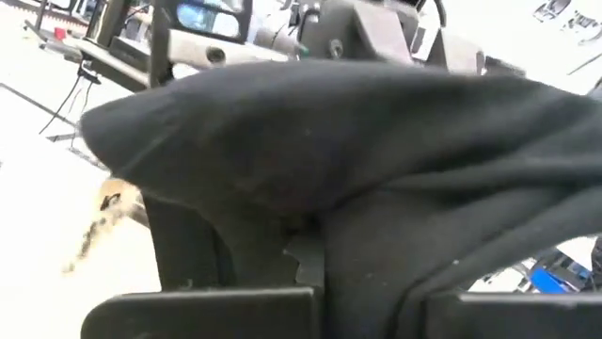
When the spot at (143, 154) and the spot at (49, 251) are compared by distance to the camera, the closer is the spot at (143, 154).
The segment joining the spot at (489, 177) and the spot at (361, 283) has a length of 3.9 cm.
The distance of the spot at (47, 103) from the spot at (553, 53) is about 503.6 cm.
